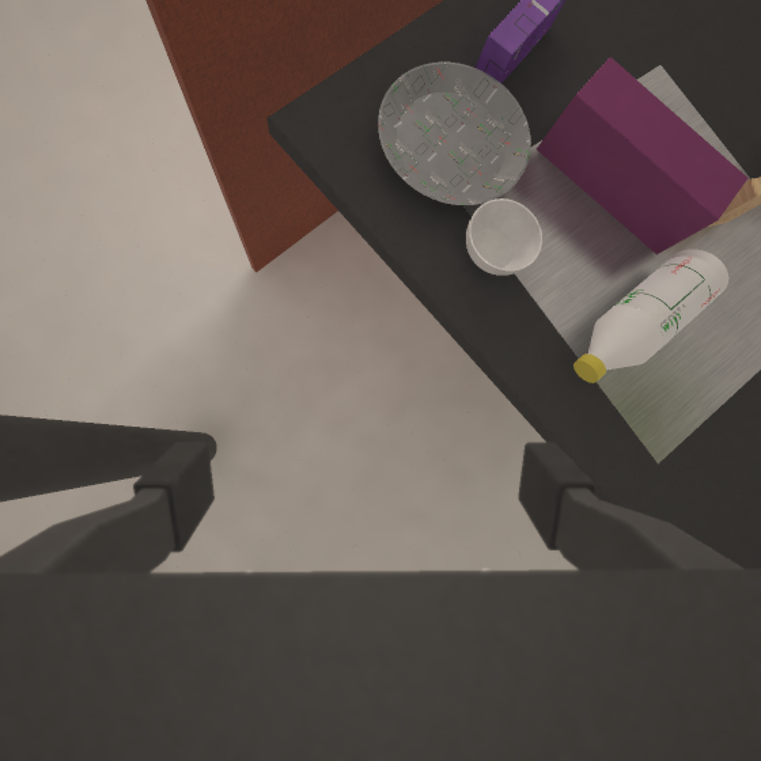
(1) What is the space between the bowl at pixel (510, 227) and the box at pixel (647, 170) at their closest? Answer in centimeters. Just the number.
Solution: 10.4
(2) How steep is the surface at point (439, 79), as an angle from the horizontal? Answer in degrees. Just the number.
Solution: 38
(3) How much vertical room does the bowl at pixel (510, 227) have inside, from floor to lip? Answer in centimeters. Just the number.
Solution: 3.5
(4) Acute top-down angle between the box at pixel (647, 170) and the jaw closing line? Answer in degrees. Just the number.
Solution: 40
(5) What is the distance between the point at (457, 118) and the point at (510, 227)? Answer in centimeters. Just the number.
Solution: 15.2
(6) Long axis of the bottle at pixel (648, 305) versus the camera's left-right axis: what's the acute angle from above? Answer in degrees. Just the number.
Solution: 39
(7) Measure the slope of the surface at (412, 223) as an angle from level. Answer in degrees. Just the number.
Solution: 0
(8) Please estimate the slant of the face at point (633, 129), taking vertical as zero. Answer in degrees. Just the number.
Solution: 90
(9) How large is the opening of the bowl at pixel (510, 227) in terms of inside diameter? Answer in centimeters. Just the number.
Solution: 8.1
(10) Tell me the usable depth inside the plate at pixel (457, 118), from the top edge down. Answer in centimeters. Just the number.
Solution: 1.7
